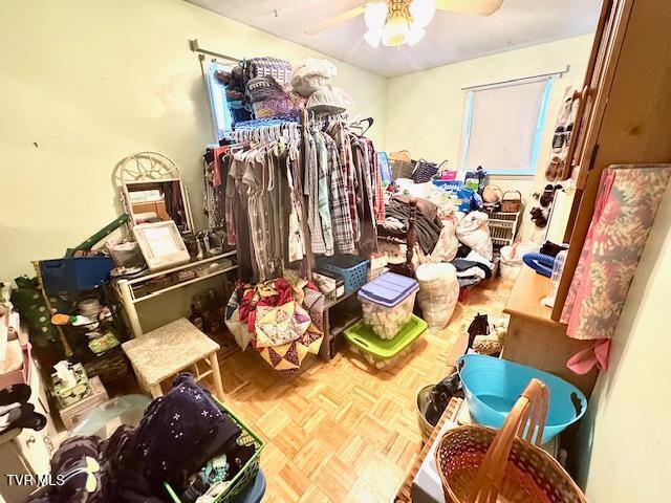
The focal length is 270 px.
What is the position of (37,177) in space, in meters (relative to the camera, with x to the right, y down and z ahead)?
(-1.76, -0.44, 1.57)

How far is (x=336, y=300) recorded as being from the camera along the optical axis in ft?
6.12

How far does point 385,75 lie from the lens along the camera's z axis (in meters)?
4.01

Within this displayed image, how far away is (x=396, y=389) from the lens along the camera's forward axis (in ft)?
5.60

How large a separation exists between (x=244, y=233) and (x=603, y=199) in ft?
6.04

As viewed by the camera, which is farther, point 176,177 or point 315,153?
point 176,177

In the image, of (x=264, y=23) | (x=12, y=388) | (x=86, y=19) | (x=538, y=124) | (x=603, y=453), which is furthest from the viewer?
(x=538, y=124)

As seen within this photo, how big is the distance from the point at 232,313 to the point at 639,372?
1.87m

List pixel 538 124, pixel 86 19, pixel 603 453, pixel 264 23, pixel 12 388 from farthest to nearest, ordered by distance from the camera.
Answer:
pixel 538 124
pixel 264 23
pixel 86 19
pixel 12 388
pixel 603 453

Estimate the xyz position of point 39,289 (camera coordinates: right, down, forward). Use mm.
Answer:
(-1710, 221, 1539)

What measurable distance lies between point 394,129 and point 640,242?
4118 millimetres

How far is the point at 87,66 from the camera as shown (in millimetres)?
1649

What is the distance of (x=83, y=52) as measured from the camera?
5.34ft

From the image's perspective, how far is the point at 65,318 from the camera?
1482 mm

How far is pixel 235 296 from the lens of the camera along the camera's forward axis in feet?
6.15

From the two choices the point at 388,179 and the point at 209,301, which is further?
the point at 388,179

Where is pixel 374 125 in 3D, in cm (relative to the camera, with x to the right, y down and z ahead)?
(61, -195, 411)

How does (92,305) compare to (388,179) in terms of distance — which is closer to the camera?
(92,305)

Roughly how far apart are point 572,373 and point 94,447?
162 centimetres

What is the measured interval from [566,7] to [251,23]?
8.95ft

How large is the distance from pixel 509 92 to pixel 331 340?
3697 millimetres

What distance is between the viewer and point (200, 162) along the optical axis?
225 centimetres

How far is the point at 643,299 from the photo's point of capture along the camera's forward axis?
60 centimetres
